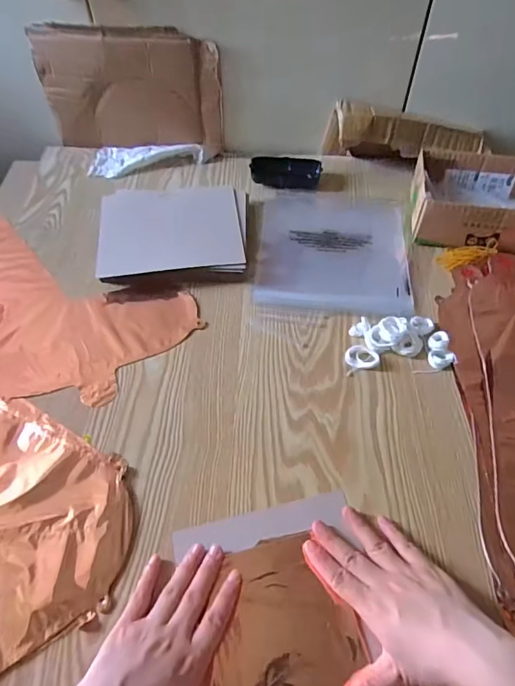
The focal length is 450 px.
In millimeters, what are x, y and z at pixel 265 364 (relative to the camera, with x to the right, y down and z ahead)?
(9, 25, 516)

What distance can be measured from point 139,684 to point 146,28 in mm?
775

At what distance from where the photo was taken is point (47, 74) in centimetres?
70.2

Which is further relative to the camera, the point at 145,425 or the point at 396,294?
the point at 396,294

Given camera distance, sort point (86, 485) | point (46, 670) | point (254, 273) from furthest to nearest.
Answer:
point (254, 273) → point (86, 485) → point (46, 670)

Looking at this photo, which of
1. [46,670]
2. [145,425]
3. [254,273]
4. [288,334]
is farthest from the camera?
[254,273]

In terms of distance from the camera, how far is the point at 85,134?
777 mm

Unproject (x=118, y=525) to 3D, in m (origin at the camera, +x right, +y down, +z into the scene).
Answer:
(-0.128, 0.168, 0.406)

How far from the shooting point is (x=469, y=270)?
59.4 centimetres

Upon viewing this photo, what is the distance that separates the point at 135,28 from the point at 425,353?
609mm

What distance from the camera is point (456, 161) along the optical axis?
2.151ft

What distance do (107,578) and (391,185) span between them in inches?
25.79

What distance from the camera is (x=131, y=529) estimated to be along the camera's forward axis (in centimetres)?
40.5

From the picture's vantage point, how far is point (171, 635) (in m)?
0.339

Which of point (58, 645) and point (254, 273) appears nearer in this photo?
point (58, 645)

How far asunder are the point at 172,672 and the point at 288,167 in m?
0.680

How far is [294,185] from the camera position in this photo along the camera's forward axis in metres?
0.722

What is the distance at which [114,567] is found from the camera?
38.6cm

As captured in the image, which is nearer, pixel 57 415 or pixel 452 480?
pixel 452 480

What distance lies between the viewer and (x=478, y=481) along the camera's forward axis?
43.2 cm

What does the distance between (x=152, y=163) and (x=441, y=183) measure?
46.5cm

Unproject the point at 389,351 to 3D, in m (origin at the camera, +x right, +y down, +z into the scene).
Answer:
(0.155, 0.010, 0.524)

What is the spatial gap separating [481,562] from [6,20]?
1.198m
